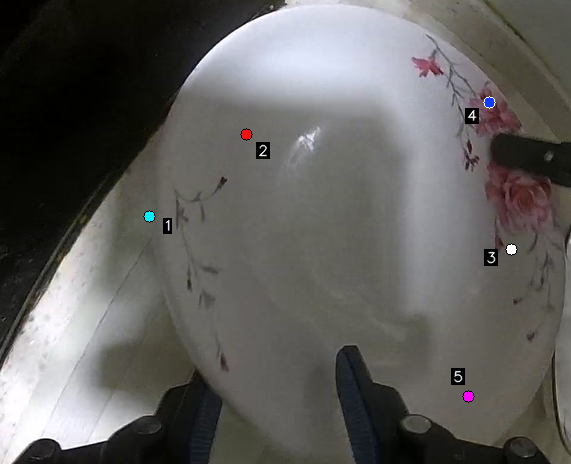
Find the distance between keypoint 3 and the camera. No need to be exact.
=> I'd say 6 inches.
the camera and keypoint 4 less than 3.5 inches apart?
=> No.
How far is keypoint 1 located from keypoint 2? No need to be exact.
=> That's roughly 2 inches.
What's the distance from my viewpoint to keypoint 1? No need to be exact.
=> It's roughly 5 inches from the lens.
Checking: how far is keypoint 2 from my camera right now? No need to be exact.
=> It's about 6 inches away.
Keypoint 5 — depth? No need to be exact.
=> 5 inches.
